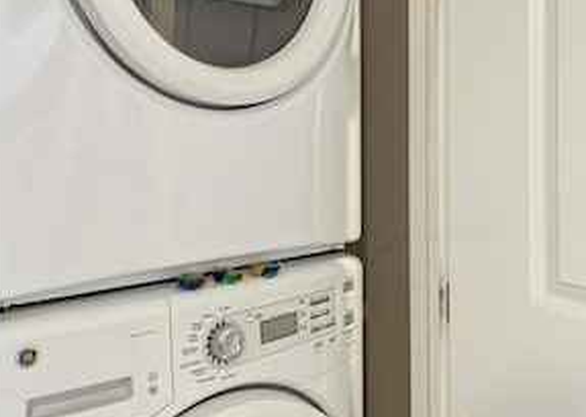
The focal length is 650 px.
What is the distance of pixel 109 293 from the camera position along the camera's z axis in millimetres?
899

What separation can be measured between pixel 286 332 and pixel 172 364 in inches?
7.6

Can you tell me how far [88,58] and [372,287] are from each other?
32.8 inches

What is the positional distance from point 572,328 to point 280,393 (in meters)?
0.43

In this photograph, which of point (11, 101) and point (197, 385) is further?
point (197, 385)

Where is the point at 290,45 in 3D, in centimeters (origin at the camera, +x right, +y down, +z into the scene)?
(0, -25, 95)

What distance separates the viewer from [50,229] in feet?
2.63

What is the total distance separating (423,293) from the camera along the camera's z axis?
1165mm

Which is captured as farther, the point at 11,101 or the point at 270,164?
the point at 270,164

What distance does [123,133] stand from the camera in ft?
2.71

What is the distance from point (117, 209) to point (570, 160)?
0.60 meters

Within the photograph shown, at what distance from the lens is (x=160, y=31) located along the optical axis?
0.88m

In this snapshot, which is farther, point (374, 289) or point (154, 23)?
point (374, 289)

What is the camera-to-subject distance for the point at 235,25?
958mm

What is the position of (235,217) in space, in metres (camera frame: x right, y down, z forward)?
(-0.08, 0.01, 0.95)

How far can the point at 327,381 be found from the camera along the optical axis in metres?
1.08

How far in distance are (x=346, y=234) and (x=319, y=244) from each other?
6cm

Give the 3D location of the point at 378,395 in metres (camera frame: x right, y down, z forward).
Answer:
(0.18, 0.38, 1.43)

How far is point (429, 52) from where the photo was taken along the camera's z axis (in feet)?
3.52

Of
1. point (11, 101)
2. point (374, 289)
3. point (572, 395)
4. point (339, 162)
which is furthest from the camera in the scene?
point (374, 289)

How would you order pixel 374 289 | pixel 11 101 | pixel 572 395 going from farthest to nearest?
pixel 374 289 → pixel 572 395 → pixel 11 101

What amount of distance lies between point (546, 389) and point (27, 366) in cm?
68

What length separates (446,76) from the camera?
1.05 metres
